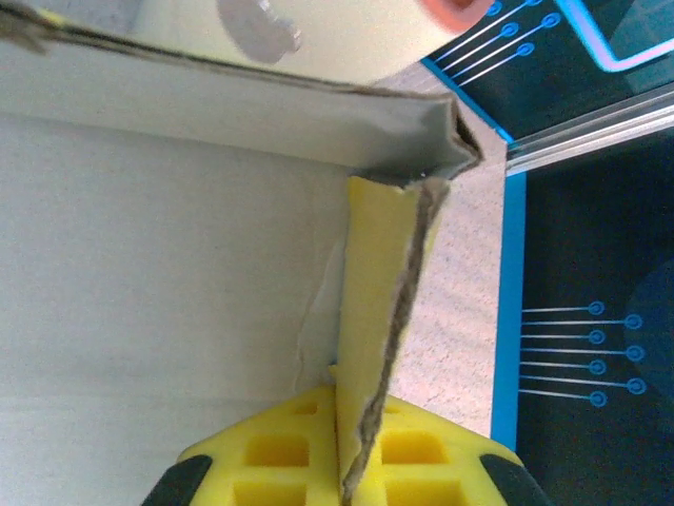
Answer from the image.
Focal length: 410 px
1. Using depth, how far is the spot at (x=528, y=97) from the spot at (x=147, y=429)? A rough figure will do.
24in.
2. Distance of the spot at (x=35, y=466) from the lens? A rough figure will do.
4in.
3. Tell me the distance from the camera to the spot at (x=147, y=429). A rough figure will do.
4in.
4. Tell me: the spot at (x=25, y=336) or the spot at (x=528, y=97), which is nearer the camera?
The spot at (x=25, y=336).
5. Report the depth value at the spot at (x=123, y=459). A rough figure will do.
4in.
